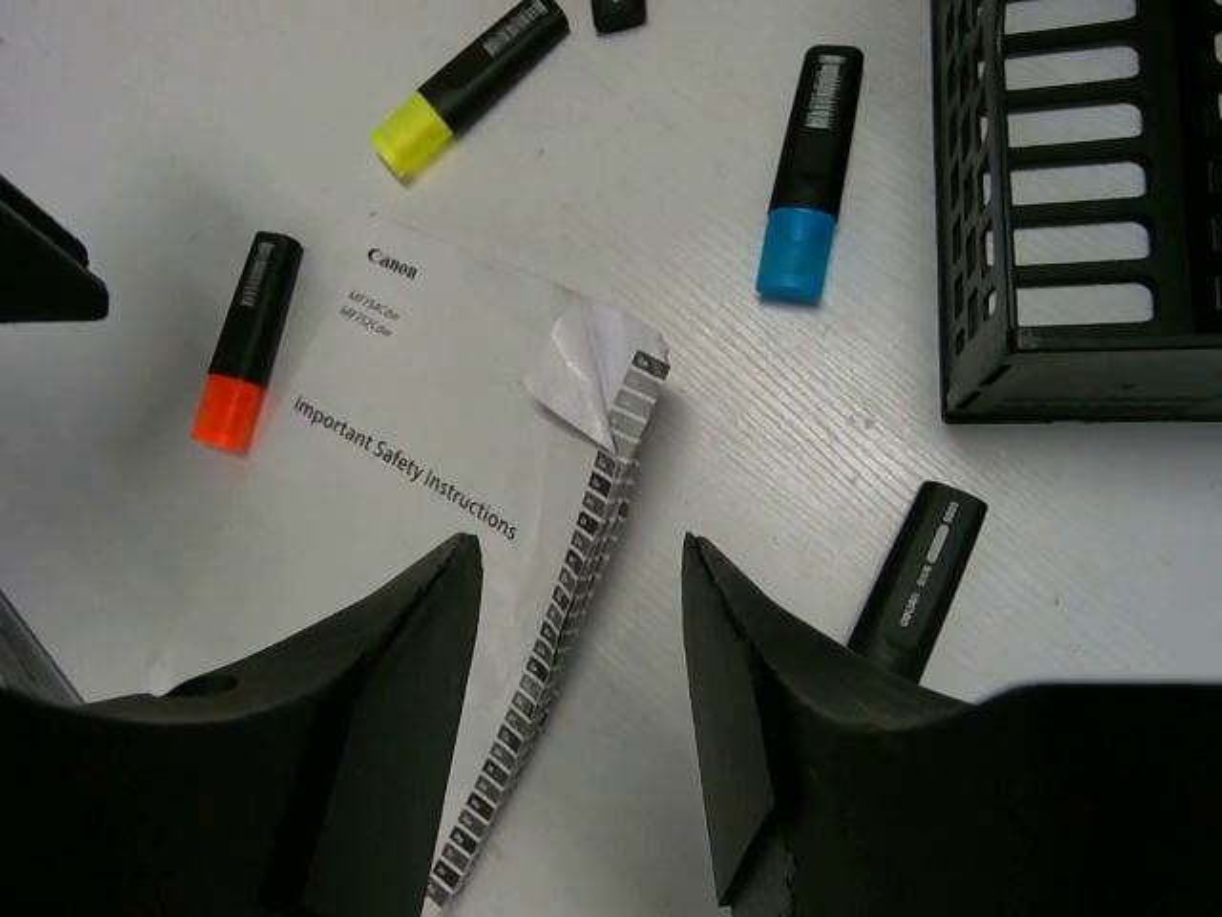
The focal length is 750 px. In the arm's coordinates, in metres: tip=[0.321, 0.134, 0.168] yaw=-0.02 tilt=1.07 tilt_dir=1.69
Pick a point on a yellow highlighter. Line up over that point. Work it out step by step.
Yellow highlighter: pixel (468, 86)
Spot straight below the gripper: (686, 575)
Offset right in the picture: about -0.095 m
Offset up in the picture: about 0.216 m
Picture right, in the arm's axes = (cos(yaw), sin(yaw)) = (cos(-0.02), sin(-0.02)) = (1.000, -0.020)
Picture up, in the arm's axes = (-sin(yaw), cos(yaw)) = (0.020, 1.000)
Move = offset right * picture right + offset up * picture up = -0.095 * (1.000, -0.020) + 0.216 * (0.020, 1.000) = (-0.091, 0.218) m
Goal = tip + move = (0.321, 0.134) + (-0.091, 0.218) = (0.230, 0.352) m
Length of the move = sqrt((-0.091)^2 + 0.218^2) = 0.236 m
Lined up to begin with (within 0.02 m)? 0.236 >= 0.02, so no
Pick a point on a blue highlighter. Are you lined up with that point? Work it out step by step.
Blue highlighter: pixel (806, 172)
Spot straight below the gripper: (686, 575)
Offset right in the picture: about 0.051 m
Offset up in the picture: about 0.156 m
Picture right, in the arm's axes = (cos(yaw), sin(yaw)) = (cos(-0.02), sin(-0.02)) = (1.000, -0.020)
Picture up, in the arm's axes = (-sin(yaw), cos(yaw)) = (0.020, 1.000)
Move = offset right * picture right + offset up * picture up = 0.051 * (1.000, -0.020) + 0.156 * (0.020, 1.000) = (0.054, 0.155) m
Goal = tip + move = (0.321, 0.134) + (0.054, 0.155) = (0.375, 0.289) m
Length of the move = sqrt(0.054^2 + 0.155^2) = 0.164 m
Lined up (within 0.02 m)? 0.164 >= 0.02, so no
